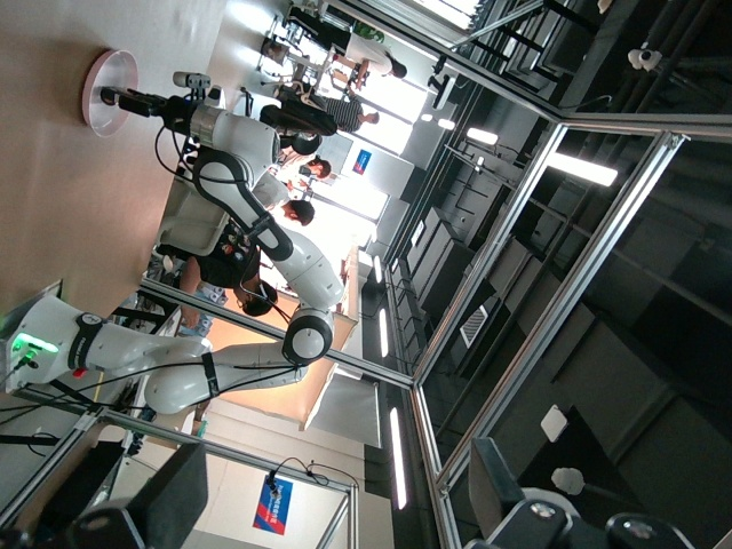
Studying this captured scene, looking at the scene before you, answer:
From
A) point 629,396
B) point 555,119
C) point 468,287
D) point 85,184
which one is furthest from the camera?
point 629,396

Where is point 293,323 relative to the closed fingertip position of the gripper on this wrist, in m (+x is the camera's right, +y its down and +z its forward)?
(-0.158, 0.034, 0.811)

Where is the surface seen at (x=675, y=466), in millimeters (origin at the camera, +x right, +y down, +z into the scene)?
(1367, 836, 1966)

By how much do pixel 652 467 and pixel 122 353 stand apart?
2289 mm

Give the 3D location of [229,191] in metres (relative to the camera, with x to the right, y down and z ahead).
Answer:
(-0.276, -0.173, 0.869)

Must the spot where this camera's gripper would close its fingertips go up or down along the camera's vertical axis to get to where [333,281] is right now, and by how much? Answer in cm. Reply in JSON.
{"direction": "up", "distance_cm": 5.7}

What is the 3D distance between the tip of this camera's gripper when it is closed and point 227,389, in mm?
879

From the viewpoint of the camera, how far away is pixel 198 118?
862 mm

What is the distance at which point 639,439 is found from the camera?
2.194m

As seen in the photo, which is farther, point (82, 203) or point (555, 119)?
point (555, 119)

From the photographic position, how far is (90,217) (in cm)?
107.9

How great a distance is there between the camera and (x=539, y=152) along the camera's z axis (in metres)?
1.550

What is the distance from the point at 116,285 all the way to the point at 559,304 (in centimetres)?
133.2

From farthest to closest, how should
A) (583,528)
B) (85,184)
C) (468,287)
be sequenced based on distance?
(468,287) > (85,184) > (583,528)

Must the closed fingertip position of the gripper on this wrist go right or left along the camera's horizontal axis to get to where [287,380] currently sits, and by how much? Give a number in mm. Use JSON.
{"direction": "left", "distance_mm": 175}

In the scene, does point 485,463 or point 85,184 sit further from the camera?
point 85,184

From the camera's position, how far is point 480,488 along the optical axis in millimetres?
133

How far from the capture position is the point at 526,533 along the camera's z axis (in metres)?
0.096

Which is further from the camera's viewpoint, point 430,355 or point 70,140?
point 430,355

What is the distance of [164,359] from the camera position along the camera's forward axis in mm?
992

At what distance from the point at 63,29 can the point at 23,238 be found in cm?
38.7

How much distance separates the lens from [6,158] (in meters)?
0.716

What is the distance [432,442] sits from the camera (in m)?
1.415

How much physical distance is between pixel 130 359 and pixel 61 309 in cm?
19.8

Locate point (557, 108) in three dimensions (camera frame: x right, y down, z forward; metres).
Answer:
(0.623, -0.569, 1.462)

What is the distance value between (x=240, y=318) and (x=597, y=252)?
1290mm

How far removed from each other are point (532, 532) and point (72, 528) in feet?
0.341
